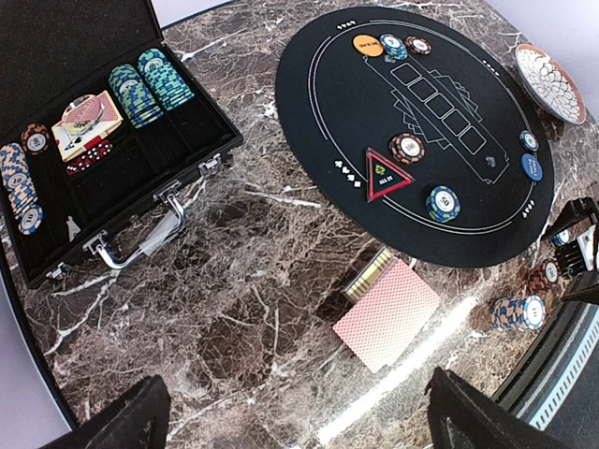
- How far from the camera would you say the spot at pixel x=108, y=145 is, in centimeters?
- 33.3 centimeters.
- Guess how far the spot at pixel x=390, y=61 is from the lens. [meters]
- About 0.440 meters from the camera.
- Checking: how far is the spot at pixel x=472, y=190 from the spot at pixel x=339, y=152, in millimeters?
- I get 190 millimeters.
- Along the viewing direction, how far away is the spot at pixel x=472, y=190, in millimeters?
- About 384 millimeters.
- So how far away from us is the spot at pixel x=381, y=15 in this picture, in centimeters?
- Its depth is about 48.0 centimeters.
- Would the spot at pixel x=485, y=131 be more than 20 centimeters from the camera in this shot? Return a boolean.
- True
